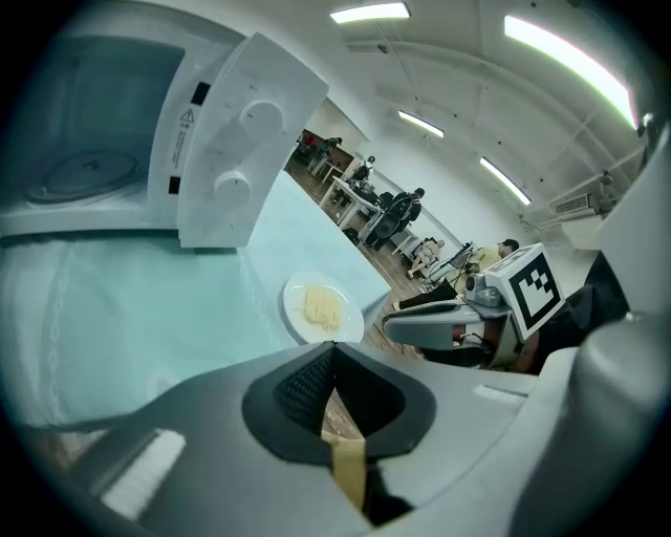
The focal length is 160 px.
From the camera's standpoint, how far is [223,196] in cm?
13.9

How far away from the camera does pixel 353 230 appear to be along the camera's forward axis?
230.2cm

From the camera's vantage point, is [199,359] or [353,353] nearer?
[353,353]

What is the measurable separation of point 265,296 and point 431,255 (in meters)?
4.355

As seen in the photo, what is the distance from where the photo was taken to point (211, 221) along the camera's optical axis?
15.9 cm

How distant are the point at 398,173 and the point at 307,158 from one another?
9.520 feet

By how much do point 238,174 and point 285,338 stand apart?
197 mm

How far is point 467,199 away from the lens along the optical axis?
10.996ft

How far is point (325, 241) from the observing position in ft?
1.469

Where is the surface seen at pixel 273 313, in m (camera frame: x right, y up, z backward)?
(-0.086, -0.064, -0.202)

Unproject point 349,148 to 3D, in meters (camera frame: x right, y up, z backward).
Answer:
(0.430, 3.861, -4.466)

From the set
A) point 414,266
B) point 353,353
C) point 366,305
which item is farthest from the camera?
point 414,266

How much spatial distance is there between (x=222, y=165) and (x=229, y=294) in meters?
0.151

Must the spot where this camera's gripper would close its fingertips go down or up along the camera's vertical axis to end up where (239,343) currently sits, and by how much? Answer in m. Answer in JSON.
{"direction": "down", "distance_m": 0.033}

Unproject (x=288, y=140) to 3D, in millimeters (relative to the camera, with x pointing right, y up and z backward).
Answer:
(-50, 134, -138)

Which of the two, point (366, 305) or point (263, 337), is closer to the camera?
point (263, 337)

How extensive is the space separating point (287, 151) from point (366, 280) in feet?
1.144

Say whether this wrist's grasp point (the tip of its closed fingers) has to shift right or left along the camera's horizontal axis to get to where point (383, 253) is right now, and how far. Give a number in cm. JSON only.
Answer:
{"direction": "right", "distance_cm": 102.0}

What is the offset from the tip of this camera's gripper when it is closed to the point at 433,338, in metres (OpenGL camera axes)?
(0.089, -0.019, -0.026)

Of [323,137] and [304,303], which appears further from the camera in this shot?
[323,137]

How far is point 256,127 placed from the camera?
0.350 feet

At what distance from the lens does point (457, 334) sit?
4.91 inches

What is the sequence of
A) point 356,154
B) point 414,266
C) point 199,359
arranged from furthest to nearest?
point 356,154
point 414,266
point 199,359

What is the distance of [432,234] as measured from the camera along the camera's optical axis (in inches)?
158.37

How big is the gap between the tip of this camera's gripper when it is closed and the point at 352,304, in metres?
0.185

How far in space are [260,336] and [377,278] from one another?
0.370 m

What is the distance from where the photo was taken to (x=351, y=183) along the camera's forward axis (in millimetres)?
2166
